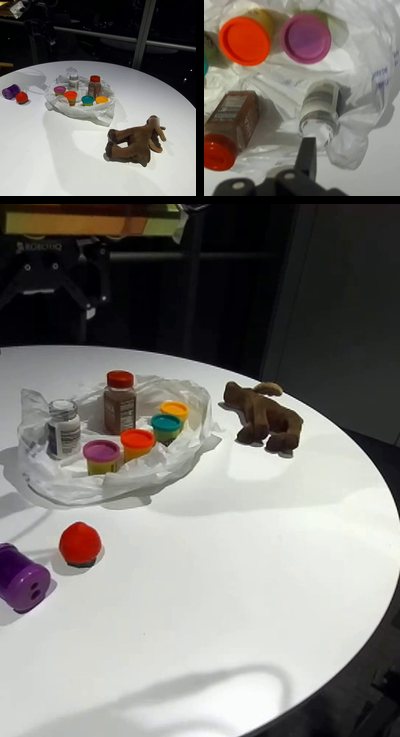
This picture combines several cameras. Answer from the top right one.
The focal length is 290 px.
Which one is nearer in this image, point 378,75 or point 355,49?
point 378,75

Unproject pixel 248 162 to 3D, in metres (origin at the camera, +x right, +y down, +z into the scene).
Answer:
(-0.069, 0.085, 0.382)

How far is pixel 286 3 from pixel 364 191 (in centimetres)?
33.9

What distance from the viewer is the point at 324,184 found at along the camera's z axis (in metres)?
0.484

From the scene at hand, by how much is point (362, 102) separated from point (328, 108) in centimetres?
4.7

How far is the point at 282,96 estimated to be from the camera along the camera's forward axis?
38.5 centimetres

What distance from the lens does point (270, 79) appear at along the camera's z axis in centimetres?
37.3

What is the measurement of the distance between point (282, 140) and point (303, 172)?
0.879 ft

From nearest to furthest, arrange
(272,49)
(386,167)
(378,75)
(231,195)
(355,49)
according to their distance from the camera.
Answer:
1. (231,195)
2. (378,75)
3. (355,49)
4. (272,49)
5. (386,167)

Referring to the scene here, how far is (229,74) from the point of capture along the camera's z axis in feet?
1.263

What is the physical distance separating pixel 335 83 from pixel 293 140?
0.320ft

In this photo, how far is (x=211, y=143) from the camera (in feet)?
1.034

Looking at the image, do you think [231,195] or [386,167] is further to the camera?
[386,167]

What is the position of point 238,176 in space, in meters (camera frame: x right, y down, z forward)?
(-0.105, 0.132, 0.496)

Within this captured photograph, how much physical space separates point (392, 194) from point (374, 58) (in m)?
0.282

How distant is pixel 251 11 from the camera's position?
1.060 feet

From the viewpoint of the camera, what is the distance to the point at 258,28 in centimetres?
29.4

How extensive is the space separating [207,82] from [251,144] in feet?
0.336

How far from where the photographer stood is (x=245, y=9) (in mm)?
328

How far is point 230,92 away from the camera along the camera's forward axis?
0.397m

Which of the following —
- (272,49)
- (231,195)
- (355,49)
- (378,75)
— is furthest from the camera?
(272,49)

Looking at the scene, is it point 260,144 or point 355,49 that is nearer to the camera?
point 355,49

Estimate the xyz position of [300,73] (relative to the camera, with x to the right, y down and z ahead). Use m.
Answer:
(-0.001, -0.030, 0.364)
